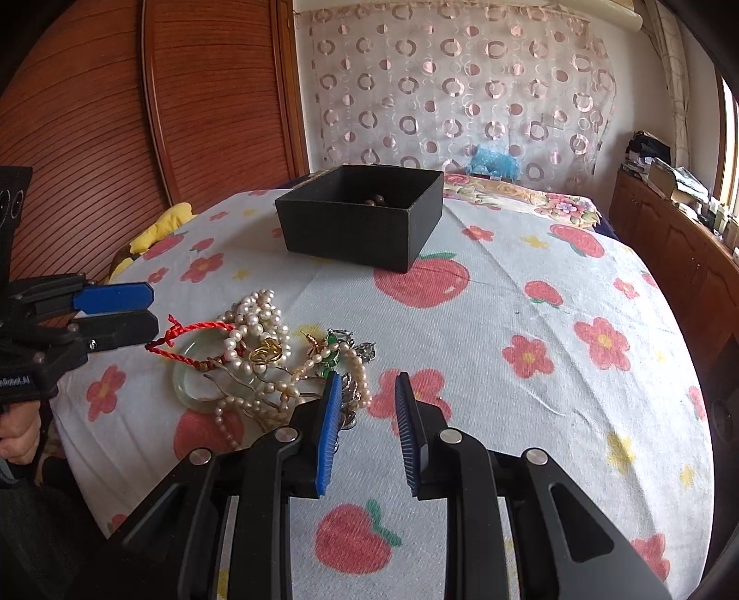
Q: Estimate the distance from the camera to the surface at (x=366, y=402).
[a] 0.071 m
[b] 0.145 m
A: b
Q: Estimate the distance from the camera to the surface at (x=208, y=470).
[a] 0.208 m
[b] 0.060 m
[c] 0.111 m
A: b
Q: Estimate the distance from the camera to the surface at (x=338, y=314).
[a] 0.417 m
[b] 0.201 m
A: b
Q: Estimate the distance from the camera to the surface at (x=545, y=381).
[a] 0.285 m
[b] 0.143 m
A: b
